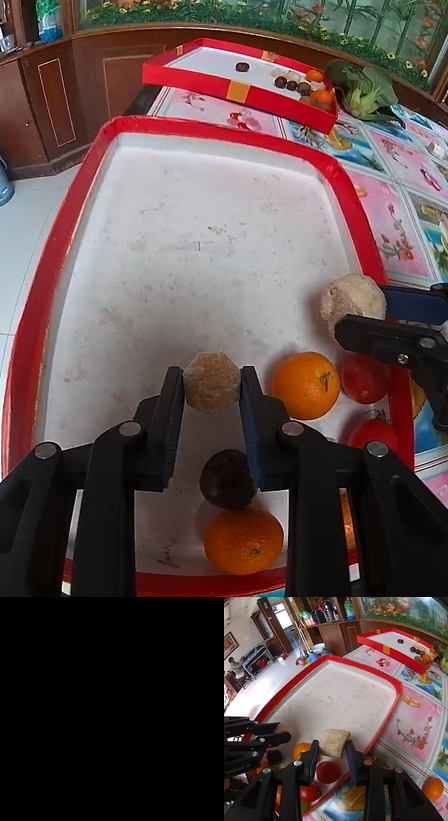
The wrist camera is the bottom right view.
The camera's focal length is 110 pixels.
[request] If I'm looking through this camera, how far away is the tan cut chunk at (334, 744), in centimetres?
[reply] ~10.6 cm.
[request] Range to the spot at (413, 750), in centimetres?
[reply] ~12.1 cm.
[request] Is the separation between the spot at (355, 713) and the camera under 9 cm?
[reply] No.
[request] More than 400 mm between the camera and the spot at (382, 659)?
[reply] No.
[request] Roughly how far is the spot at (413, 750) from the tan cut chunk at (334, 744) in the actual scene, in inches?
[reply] ~4.9 in.
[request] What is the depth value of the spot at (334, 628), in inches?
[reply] ~42.6 in.
